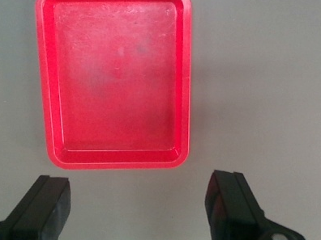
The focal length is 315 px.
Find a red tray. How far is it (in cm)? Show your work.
Position in the image: (114, 78)
Edges: (41, 78), (190, 78)
Size in pixels = 190 - 41 = 149 px
True size ≈ 26.6 cm
Distance = focal length * true size / size in pixels = 315 * 26.6 / 149 = 56.2 cm
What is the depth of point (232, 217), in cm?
17.7
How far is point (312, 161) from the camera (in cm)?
63.0
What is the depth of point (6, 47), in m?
0.569
